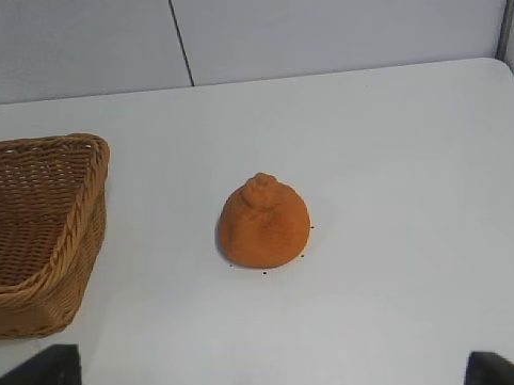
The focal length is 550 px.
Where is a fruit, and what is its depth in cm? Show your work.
Pixel: (264, 224)
Opposite edges: (246, 267), (284, 183)
Apparent size = sqrt((284 - 246)^2 + (267 - 183)^2) = 92 px
Real size: about 8.1 cm
Depth = focal length * real size / apparent size = 550 * 8.1 / 92 = 48.4 cm
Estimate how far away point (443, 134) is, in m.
0.585
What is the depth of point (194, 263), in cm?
48.9
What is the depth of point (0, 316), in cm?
41.7
